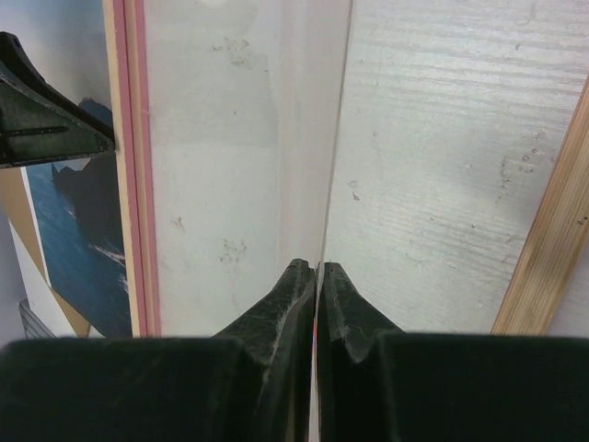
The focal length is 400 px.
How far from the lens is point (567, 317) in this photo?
0.16 meters

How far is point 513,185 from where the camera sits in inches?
6.44

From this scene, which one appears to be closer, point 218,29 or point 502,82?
point 502,82

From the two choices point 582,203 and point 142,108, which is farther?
point 142,108

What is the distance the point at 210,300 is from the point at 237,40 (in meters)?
0.21

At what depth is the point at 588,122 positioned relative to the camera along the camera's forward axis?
137mm

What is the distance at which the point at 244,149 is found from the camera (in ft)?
0.89

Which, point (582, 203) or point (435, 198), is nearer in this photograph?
point (582, 203)

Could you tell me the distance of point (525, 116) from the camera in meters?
0.15

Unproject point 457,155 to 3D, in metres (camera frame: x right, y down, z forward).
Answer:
(0.074, -0.030, 0.176)

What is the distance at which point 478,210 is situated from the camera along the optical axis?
0.580 ft

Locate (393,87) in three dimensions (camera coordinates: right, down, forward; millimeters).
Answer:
(48, -64, 189)

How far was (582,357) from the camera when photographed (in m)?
0.03

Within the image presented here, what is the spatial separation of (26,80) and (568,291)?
1.323 ft

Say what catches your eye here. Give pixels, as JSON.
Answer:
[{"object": "clear pane", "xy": [240, 166]}]

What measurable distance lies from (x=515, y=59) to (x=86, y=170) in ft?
1.39

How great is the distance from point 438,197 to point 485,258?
36 mm

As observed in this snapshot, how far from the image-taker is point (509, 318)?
0.18 meters
